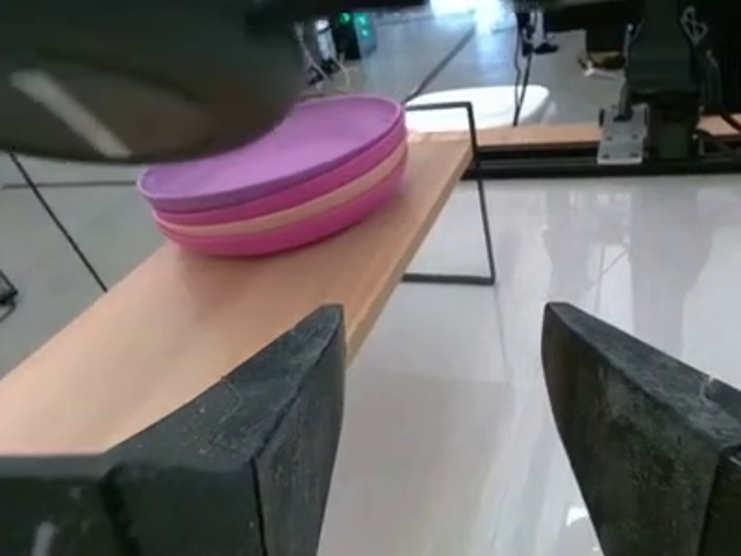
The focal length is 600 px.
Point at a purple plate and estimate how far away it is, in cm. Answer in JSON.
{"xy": [332, 126], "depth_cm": 47.8}
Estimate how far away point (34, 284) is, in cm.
245.9
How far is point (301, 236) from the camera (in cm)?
38.3
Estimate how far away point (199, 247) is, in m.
0.398
